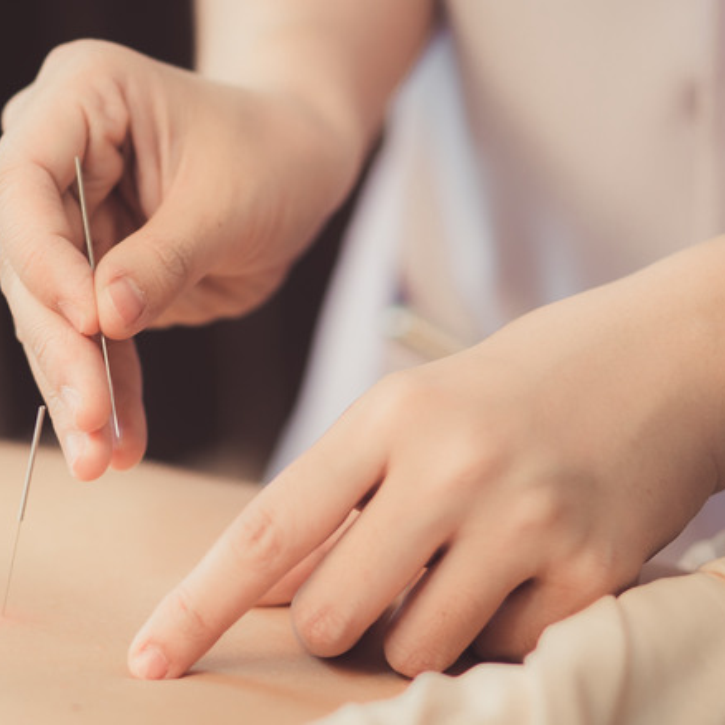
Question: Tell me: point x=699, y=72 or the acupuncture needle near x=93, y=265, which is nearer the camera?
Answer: I'd say the acupuncture needle near x=93, y=265.

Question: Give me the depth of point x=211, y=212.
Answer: Approximately 0.391 m.

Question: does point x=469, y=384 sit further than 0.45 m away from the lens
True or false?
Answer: false

